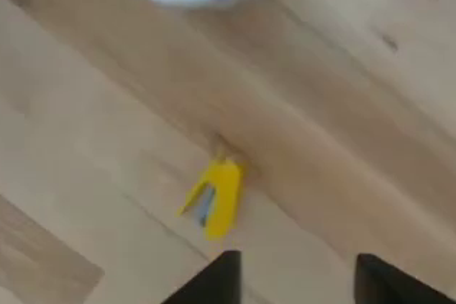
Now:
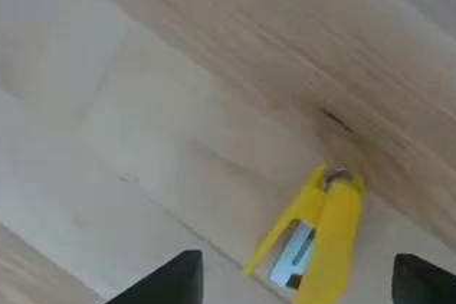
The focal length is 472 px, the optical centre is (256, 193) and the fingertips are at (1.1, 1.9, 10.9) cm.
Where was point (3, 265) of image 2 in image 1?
[7, 231]
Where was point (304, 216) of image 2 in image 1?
[209, 179]
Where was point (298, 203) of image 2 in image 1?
[205, 173]
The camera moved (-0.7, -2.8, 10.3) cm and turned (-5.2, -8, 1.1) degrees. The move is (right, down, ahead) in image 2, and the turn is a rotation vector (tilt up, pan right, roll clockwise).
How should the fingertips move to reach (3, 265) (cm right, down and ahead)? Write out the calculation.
Match in image 1: (7, 231)
Lens distortion: small
With the camera's turn undone = (7, 231) rotated by (5.2, 8, -1.1) degrees = (87, 191)
Disparity in x = 87 − 3 = 84 px
Pixels from centre = 87 − 256 = -169 px
Depth = (focal length × move right − pixels from centre × move ahead) / disparity = (472 × (-0.7) − (-169) × 10.3) / 84 = (-330.4 − (-1740.7)) / 84 = 1410.3 / 84 = 16.8 cm
Right of the camera = (x − centre x) × depth / focal length = (3 − 256) × 16.8 / 472 = -9.0 cm
Down from the camera = (y − centre y) × depth / focal length = (265 − 193) × 16.8 / 472 = 2.6 cm
From the fingertips = (right, down, depth) − fingertips = (-9.0, 2.6, 16.8) − (1.1, 1.9, 10.9) = (-10.1, 0.7, 5.9) cm
Between the fingers? no
